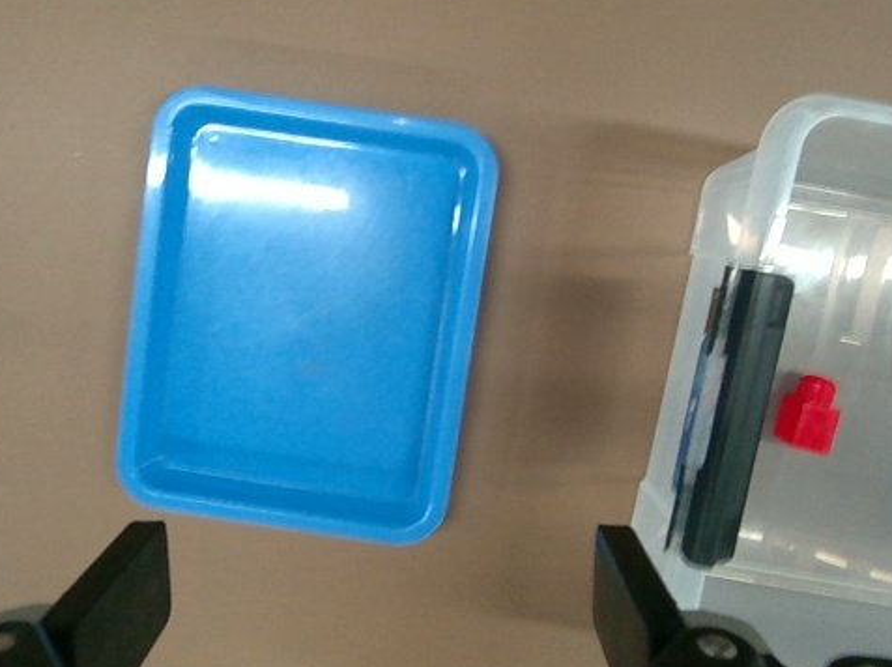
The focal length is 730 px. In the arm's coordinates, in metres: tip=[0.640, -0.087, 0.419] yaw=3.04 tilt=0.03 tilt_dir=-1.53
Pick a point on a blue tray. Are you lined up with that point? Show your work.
Blue tray: at (315, 240)
Going straight down, the gripper lands at: (417, 342)
Offset right in the picture ≈ -0.080 m
Offset up in the picture ≈ 0.084 m
Picture right, in the arm's axes = (cos(yaw), sin(yaw)) = (cos(3.04), sin(3.04)) = (-0.995, 0.101)
Picture up, in the arm's axes = (-sin(yaw), cos(yaw)) = (-0.101, -0.995)
Move = offset right × picture right + offset up × picture up = -0.080 × (-0.995, 0.101) + 0.084 × (-0.101, -0.995) = (0.071, -0.092) m
New position = tip + move = (0.640, -0.087) + (0.071, -0.092) = (0.711, -0.179) m
Length of the move = √(0.071² + (-0.092)²) = 0.116 m
Lined up (within 0.02 m)? 0.116 ≥ 0.02, so no
